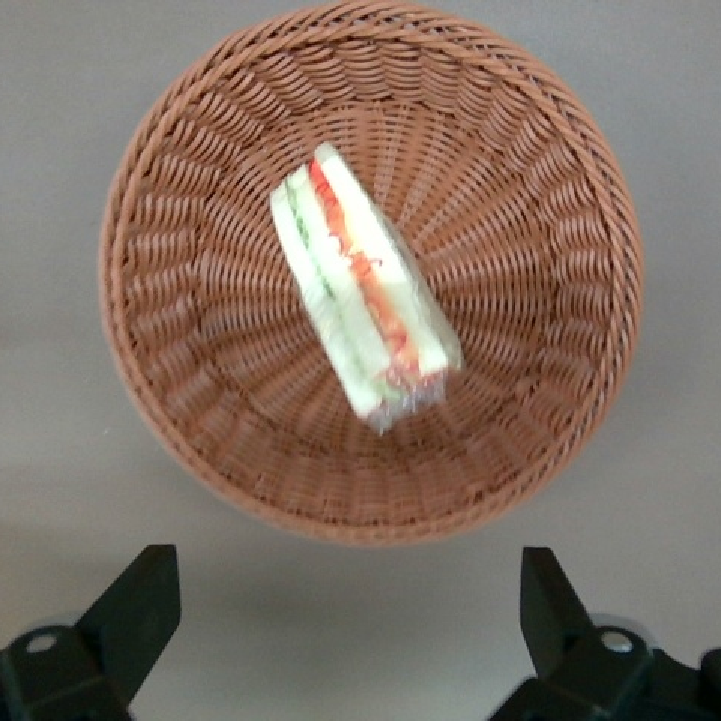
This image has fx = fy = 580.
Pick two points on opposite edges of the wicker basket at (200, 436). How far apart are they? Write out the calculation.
True size: about 28.8 cm
Edge pixels: (199, 60), (543, 483)
Size in the image = sqrt((543 - 199)^2 + (483 - 60)^2) = 545 px
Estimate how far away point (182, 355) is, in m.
0.353
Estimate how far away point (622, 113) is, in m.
0.333
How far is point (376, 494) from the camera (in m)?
0.370
